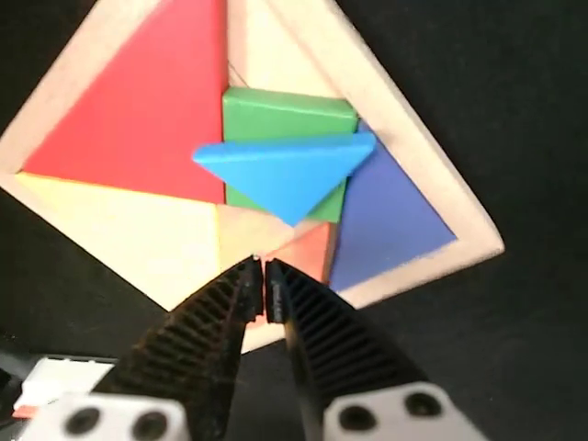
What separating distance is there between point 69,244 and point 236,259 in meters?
0.07

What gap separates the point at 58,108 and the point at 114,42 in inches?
1.21

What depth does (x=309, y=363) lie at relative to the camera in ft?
0.29

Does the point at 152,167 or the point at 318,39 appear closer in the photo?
the point at 318,39

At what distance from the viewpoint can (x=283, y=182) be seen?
0.391ft

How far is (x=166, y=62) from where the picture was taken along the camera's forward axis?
11.1cm

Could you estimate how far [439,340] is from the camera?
0.17 metres

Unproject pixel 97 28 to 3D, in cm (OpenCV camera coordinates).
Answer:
(-4.9, -4.8, 10.8)

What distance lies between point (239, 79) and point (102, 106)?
41mm

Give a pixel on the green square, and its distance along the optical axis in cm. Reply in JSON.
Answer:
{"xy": [276, 115], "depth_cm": 11.3}

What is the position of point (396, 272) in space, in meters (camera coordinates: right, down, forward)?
(0.037, 0.020, 0.145)

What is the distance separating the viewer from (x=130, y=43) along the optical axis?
0.359 feet

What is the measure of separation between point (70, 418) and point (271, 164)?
0.240ft

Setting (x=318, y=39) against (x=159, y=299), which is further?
(x=159, y=299)

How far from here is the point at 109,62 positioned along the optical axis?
11.3 cm

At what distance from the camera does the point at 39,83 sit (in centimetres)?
12.5

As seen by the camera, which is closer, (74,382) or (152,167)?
(152,167)

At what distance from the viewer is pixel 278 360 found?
0.20 meters
